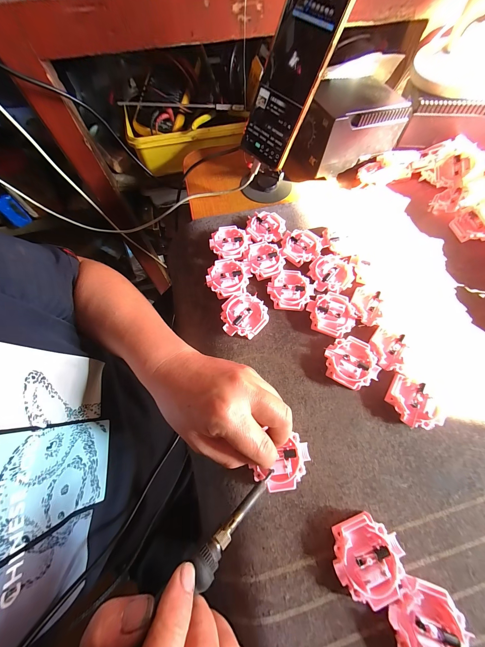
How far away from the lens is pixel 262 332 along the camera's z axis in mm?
278

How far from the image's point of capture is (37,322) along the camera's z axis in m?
0.22

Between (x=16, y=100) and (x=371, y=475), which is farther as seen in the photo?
(x=16, y=100)

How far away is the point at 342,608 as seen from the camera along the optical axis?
0.19 m

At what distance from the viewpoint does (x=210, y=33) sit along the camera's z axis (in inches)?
12.11

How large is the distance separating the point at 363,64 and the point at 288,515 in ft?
2.10

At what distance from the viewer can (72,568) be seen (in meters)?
0.22

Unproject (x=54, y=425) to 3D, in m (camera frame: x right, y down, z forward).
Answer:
(-0.165, 0.089, 0.213)

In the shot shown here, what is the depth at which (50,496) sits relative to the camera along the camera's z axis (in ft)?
0.69

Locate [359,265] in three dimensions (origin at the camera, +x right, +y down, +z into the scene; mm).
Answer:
(151, -76, 299)

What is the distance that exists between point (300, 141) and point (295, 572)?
1.725 ft

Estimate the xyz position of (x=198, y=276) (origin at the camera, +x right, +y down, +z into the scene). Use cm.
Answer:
(-5.8, -6.5, 31.5)

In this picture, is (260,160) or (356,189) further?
(356,189)

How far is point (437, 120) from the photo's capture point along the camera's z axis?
351 millimetres

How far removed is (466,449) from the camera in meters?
0.23

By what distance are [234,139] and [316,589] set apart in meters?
0.63

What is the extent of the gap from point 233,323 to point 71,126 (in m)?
0.41

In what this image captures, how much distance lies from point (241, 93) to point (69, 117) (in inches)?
13.29

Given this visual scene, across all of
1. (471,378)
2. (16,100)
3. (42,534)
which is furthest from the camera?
(16,100)

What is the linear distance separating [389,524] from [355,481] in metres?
0.04

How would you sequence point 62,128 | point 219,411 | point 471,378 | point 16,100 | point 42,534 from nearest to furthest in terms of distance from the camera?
point 219,411
point 42,534
point 471,378
point 16,100
point 62,128

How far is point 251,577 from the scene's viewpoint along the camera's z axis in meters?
0.20

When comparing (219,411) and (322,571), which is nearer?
(219,411)
